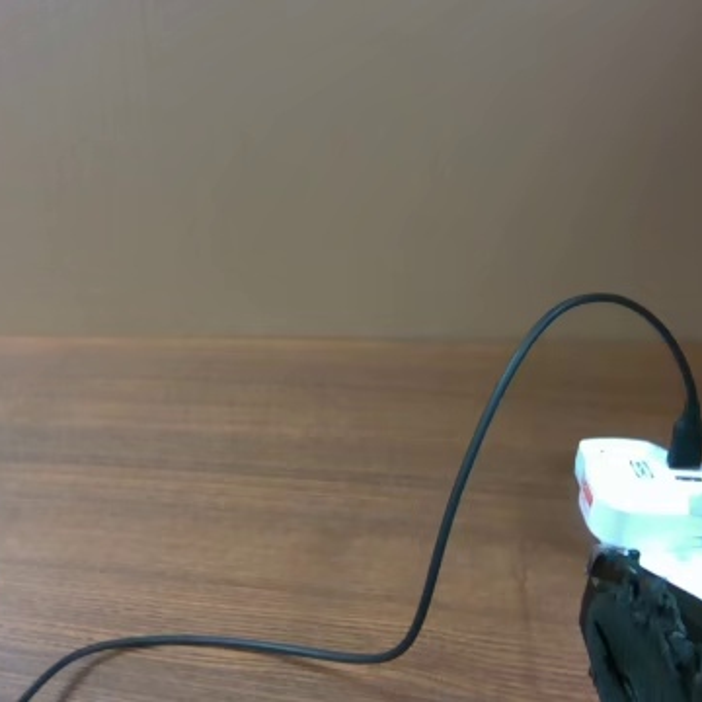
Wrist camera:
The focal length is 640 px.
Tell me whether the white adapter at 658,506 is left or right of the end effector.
Right, as far as I can tell.

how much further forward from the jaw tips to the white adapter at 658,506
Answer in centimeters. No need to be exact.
Around 17 cm to go.

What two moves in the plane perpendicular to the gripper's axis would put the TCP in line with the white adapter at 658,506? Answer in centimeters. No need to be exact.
Move 18 cm to the right and 12 cm down.

